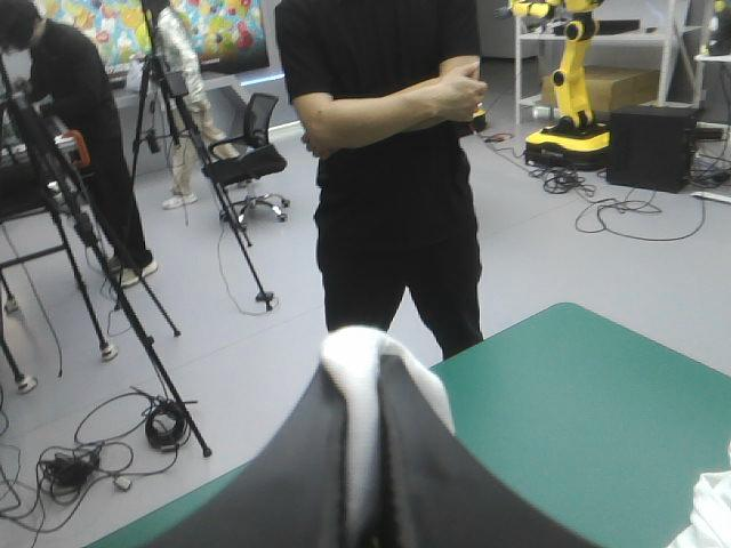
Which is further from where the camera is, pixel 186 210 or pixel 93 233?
pixel 186 210

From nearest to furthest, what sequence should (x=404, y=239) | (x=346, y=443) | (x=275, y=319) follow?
(x=346, y=443)
(x=404, y=239)
(x=275, y=319)

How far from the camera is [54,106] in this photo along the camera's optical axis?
259.9 cm

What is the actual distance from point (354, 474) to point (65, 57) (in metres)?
2.92

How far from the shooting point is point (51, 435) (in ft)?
7.29

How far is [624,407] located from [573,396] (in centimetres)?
7.0

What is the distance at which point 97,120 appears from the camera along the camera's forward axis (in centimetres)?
269.7

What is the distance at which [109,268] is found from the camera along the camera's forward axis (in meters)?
2.03

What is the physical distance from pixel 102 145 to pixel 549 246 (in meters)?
2.37

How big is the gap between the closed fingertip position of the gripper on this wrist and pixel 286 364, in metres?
2.35

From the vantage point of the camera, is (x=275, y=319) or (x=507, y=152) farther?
(x=507, y=152)

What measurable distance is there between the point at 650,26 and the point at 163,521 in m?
4.88

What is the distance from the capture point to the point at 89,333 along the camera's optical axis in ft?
9.43

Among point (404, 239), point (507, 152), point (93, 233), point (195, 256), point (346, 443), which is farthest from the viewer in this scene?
point (507, 152)

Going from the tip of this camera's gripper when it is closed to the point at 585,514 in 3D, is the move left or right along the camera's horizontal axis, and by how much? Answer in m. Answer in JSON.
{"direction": "right", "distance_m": 0.269}

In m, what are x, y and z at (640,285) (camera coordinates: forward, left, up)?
(2.654, -1.298, -0.188)

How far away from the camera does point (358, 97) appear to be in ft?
3.52

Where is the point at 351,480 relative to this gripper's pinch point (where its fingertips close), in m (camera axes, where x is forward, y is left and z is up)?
(-0.028, 0.003, -0.006)

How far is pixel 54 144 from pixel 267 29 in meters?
3.65

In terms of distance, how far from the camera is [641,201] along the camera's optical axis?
347.2 centimetres

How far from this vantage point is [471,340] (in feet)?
4.90

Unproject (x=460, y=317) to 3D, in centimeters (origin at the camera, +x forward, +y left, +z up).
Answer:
(144.6, -25.4, -18.5)

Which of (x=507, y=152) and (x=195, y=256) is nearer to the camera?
(x=195, y=256)

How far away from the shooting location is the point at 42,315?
312.6cm

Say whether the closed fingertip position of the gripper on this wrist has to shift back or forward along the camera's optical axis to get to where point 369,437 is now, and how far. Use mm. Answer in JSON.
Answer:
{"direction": "back", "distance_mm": 26}

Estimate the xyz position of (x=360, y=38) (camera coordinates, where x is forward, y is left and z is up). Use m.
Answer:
(1.032, 0.002, 0.379)

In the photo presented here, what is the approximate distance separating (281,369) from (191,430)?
43.4cm
